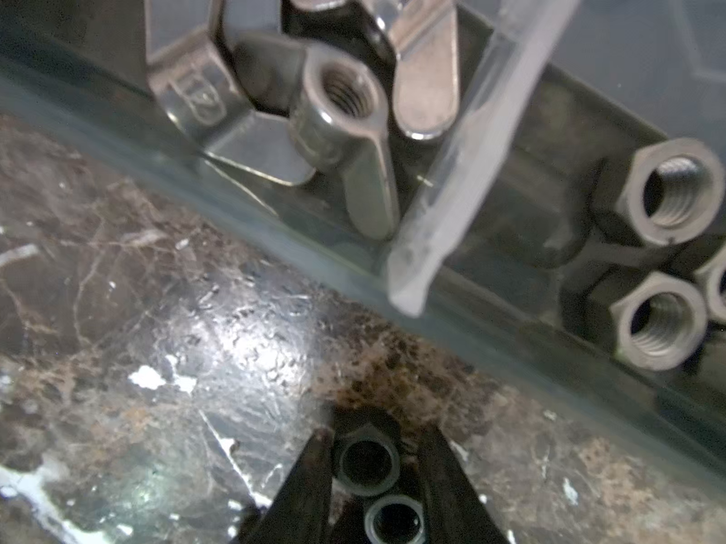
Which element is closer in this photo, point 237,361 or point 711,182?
point 711,182

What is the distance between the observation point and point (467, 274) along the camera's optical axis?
0.09 meters

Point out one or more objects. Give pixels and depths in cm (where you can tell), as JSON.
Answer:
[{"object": "clear divider", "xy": [460, 155]}, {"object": "organiser box", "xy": [281, 236]}, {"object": "dark hex nut", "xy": [366, 463], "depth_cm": 9.7}, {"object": "desk", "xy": [83, 330], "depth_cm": 10.3}]

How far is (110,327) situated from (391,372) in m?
0.09

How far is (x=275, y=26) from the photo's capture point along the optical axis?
0.249 feet

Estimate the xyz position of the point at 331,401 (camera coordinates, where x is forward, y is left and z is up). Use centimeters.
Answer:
(10.2, 1.0, -4.0)

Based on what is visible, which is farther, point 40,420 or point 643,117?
point 40,420

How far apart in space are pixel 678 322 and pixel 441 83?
0.280 feet

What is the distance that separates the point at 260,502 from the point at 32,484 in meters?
0.08

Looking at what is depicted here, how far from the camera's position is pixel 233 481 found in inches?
4.32

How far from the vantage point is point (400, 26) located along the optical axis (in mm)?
65

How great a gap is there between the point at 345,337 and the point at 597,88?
3.78 inches

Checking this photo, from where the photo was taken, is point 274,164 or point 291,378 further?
point 291,378

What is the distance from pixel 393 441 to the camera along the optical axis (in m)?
0.09

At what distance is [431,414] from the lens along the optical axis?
3.97 inches

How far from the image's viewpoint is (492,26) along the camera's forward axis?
0.07 meters

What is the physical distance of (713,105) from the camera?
0.255 ft

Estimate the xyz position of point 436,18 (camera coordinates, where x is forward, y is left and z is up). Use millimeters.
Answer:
(64, -16, 51)
